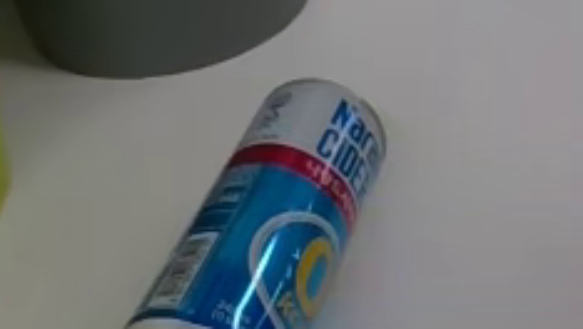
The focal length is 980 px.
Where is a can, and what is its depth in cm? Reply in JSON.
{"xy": [230, 317], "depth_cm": 29.0}
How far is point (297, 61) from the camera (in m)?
0.475
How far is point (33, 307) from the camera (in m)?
0.380
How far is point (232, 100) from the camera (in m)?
0.459
